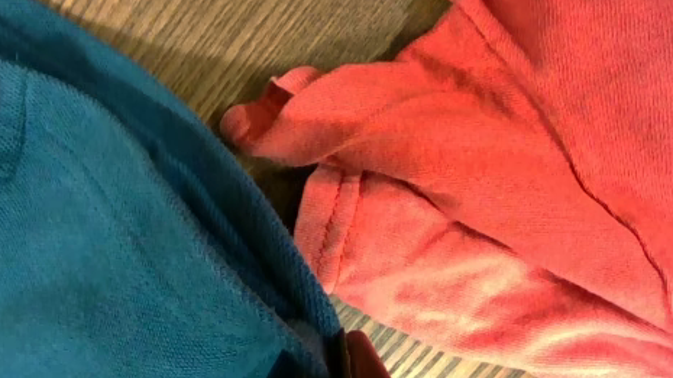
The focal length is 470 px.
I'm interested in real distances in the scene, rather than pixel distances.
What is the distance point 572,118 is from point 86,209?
0.479ft

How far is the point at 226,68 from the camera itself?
0.474 feet

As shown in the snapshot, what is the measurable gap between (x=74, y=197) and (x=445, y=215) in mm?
116

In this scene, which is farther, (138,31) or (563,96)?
(138,31)

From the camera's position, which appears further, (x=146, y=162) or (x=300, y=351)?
(x=146, y=162)

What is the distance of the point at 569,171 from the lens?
0.126 m

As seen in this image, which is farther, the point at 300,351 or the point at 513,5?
the point at 513,5

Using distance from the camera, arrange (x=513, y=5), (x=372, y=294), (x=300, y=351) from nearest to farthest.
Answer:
(x=300, y=351) < (x=513, y=5) < (x=372, y=294)

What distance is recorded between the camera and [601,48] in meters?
0.113

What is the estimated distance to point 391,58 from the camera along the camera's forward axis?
0.141 m

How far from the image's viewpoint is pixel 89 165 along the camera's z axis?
14.7 cm

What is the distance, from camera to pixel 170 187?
0.142m

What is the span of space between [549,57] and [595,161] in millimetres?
31

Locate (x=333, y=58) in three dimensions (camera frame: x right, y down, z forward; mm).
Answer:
(-1, -40, 142)

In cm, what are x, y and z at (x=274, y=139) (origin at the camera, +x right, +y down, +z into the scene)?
(-1.6, -1.3, 12.4)

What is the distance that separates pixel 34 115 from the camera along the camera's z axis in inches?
5.75

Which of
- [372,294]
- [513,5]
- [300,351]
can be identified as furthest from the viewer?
[372,294]

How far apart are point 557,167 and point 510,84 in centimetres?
2.6

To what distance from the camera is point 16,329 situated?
0.160m

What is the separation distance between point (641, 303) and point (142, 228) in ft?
0.469

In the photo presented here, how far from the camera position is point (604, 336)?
0.135m

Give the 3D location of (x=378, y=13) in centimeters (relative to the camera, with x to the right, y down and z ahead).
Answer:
(1.3, -5.2, 13.9)

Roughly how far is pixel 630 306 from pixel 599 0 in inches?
3.13
